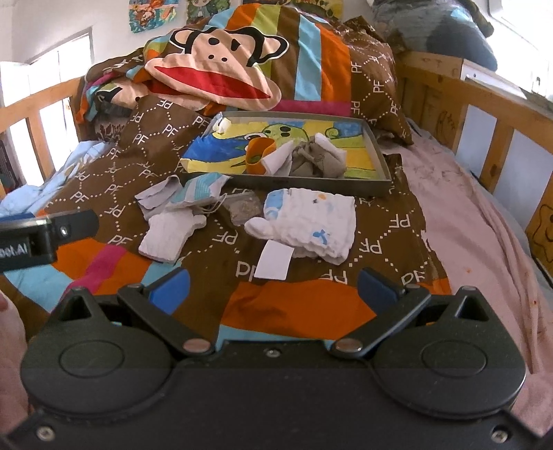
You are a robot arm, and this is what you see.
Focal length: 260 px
[INFO] the white tag width, estimated: 3.3 centimetres
